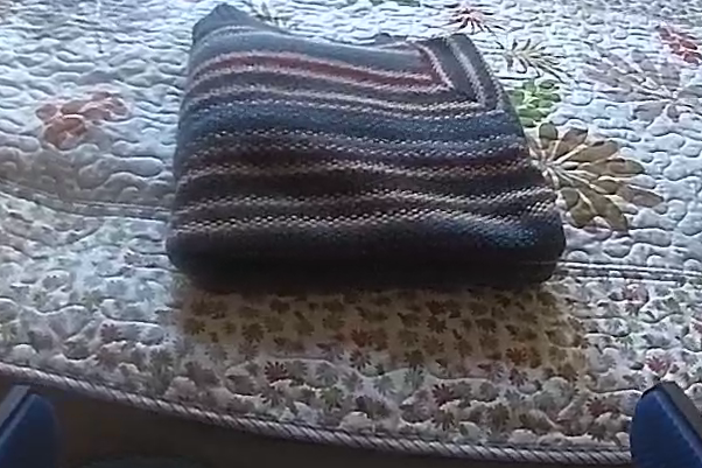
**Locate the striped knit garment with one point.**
(363, 160)

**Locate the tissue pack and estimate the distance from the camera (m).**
There isn't a tissue pack in this view.

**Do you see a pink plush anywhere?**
no

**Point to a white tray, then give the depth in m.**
I don't see a white tray.

